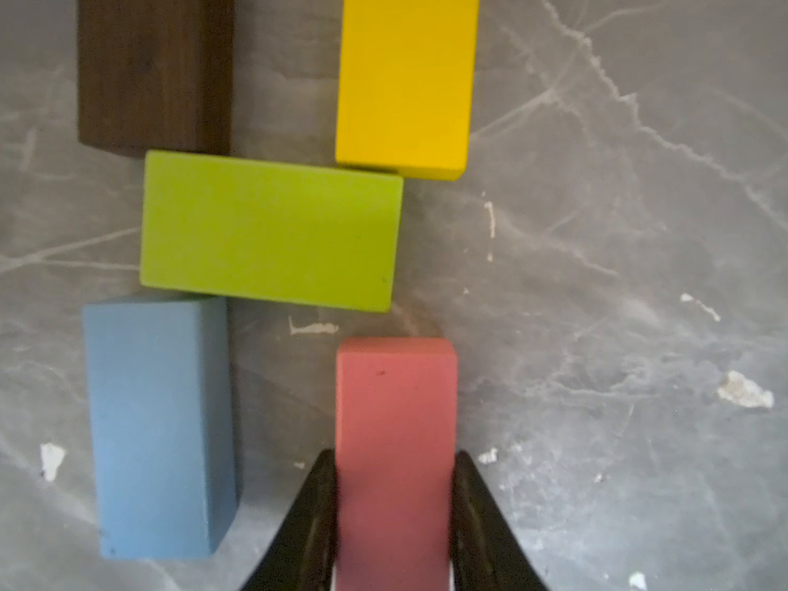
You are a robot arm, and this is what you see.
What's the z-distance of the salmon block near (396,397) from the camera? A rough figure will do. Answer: about 8 cm
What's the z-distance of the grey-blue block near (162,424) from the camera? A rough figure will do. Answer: about 9 cm
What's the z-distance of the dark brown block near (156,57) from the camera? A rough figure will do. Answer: about 8 cm
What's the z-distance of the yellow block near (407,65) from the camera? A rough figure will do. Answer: about 8 cm
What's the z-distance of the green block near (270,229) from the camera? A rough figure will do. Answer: about 8 cm
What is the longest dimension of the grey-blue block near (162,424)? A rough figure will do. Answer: about 6 cm
